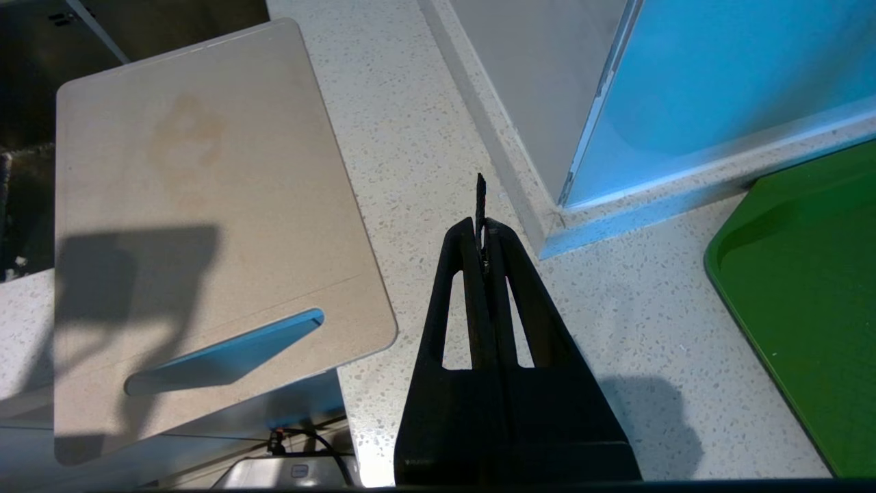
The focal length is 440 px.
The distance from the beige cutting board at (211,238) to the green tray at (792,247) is 465 millimetres.
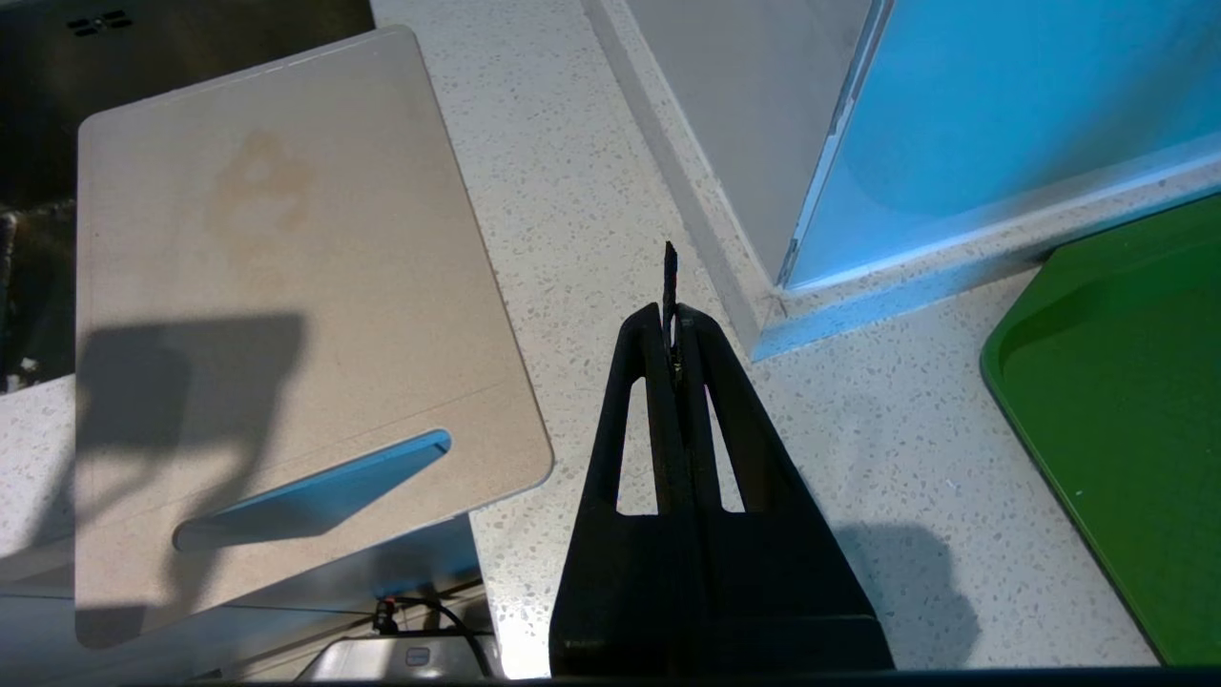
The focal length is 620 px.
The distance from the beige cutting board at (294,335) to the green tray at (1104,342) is 465 millimetres.
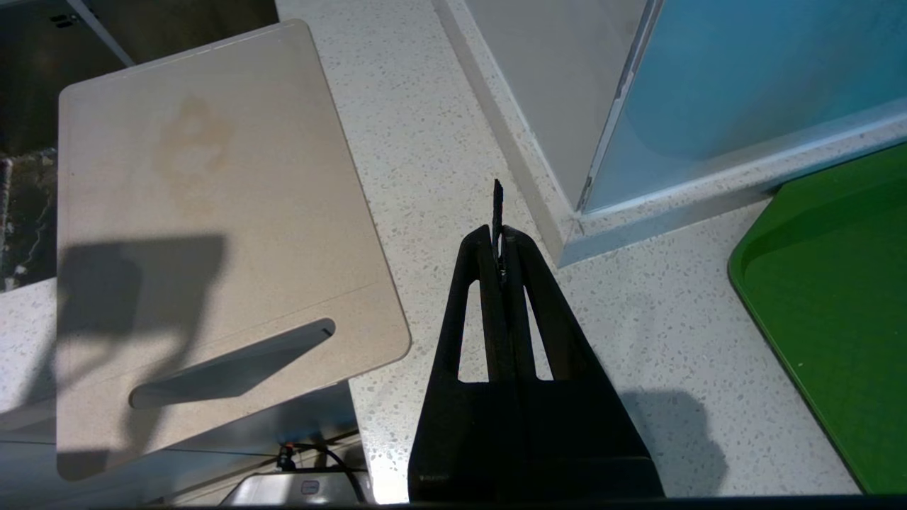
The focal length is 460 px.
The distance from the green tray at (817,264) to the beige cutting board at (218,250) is 461 millimetres.
